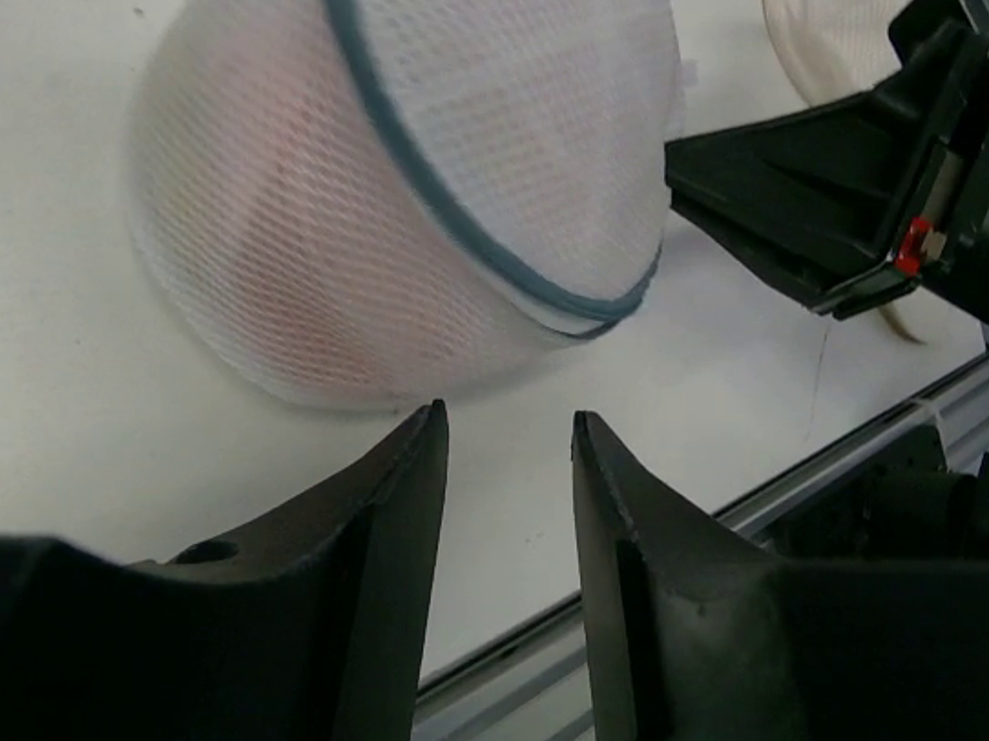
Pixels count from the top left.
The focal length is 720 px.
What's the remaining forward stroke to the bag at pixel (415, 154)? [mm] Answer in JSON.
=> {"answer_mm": 51}
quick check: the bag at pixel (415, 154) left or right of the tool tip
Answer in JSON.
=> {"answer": "left"}
